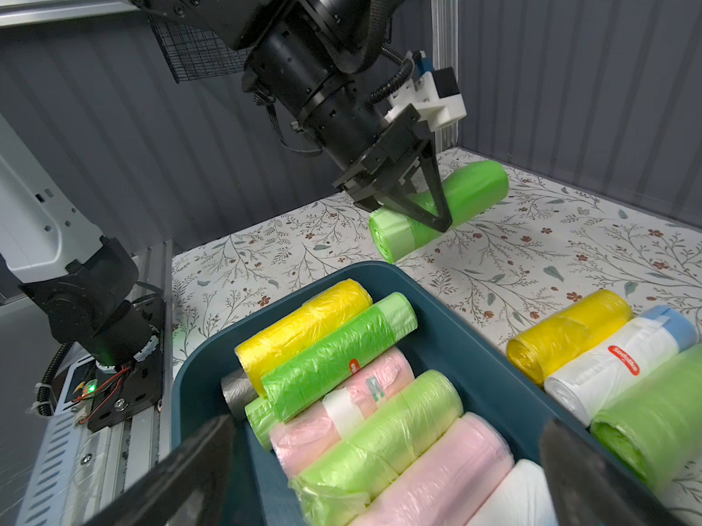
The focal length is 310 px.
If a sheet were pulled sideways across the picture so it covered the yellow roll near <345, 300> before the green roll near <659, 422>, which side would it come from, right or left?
left

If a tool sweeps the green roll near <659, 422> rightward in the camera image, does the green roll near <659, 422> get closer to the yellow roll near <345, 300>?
no

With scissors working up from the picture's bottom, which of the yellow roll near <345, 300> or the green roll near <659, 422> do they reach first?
the green roll

